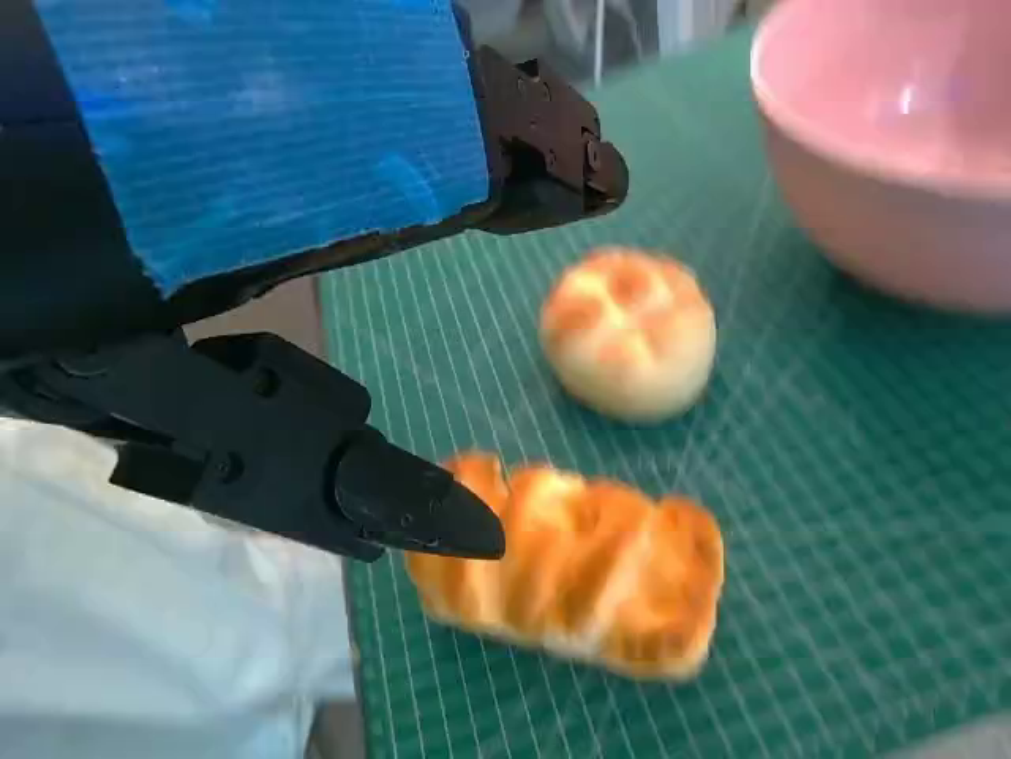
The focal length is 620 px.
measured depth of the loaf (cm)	18.6
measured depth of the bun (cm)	25.0
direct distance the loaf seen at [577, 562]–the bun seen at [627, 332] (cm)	10.2
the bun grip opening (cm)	7.5
